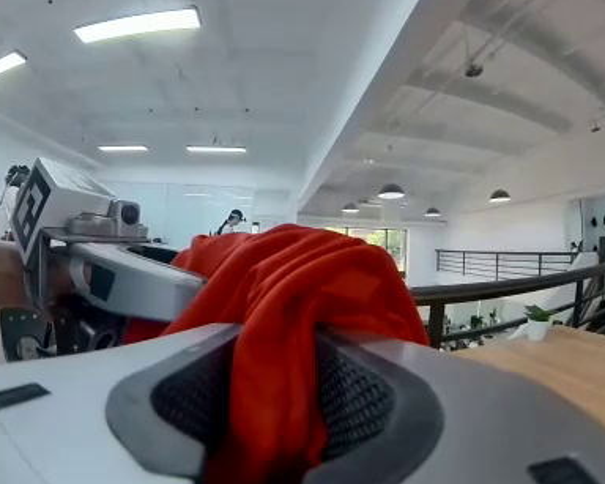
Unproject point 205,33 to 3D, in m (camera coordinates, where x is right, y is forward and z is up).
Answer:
(-1.259, 2.291, 2.731)

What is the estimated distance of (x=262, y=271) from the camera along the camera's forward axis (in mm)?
111

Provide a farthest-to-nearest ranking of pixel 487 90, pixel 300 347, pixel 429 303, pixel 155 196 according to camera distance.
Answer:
pixel 155 196 > pixel 487 90 > pixel 429 303 > pixel 300 347

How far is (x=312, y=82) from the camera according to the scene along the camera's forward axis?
3.50 meters

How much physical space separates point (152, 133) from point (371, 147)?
18.231 feet

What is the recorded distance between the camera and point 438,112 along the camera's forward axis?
13.034 feet

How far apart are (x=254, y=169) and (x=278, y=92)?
93.60 inches

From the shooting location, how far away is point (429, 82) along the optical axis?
3121 millimetres

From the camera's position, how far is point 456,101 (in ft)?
11.62

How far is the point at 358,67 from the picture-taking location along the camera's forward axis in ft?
5.10

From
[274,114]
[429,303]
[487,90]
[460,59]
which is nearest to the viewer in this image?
[429,303]

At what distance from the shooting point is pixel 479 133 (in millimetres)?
4509

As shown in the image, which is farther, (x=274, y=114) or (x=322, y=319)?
(x=274, y=114)

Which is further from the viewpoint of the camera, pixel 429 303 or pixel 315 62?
pixel 315 62

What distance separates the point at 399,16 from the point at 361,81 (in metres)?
0.61

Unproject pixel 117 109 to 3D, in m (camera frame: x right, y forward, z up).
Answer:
(-4.042, 3.824, 2.790)

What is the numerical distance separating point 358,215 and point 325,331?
690.5cm

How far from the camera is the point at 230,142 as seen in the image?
18.740ft

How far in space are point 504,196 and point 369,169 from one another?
140.40 inches

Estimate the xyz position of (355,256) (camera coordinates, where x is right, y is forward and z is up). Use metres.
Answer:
(0.024, 0.110, -0.007)

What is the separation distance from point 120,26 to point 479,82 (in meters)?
4.94

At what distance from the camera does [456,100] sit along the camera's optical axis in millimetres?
3496
